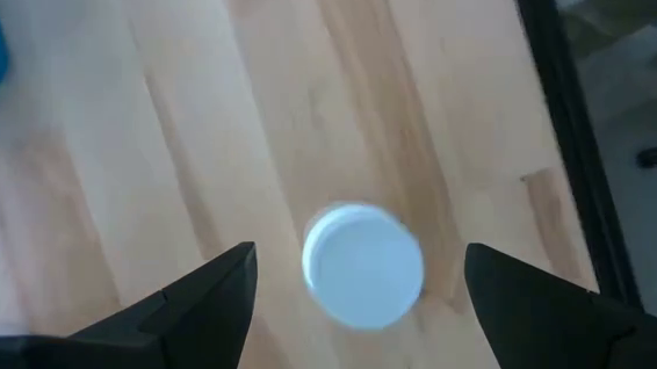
Need depth of the dark frame rail @ column 564, row 134 from the camera.

About 19.8 cm

From this vantage point, how far off is the spot at pixel column 183, row 50?

About 18.3 cm

Can you tell if the spot at pixel column 60, row 167 is more than 30 cm away from the camera?

No

